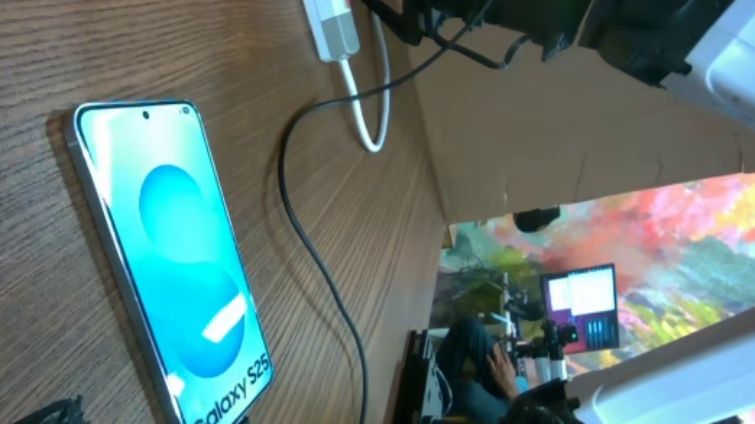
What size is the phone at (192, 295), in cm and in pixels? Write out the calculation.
Physical size ≈ 14.3 cm
Endpoints: (124, 104), (237, 421)
Size in pixels = √((237 - 124)² + (421 - 104)²) = 337 px
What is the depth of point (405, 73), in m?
0.70
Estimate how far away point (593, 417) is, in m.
0.36
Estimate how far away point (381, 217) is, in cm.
49.4
